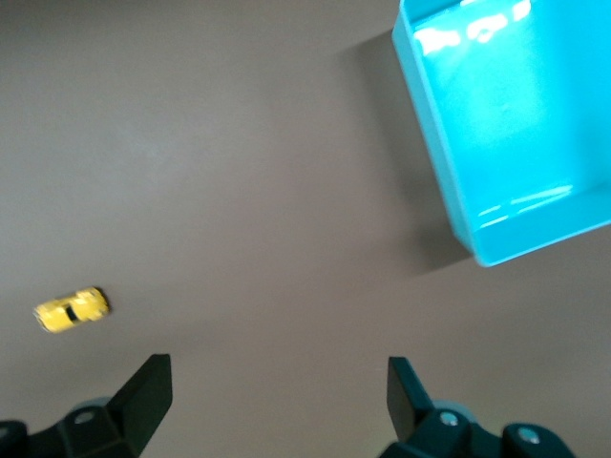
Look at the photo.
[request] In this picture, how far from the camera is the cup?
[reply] This photo doesn't show any cup.
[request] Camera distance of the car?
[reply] ~55.2cm
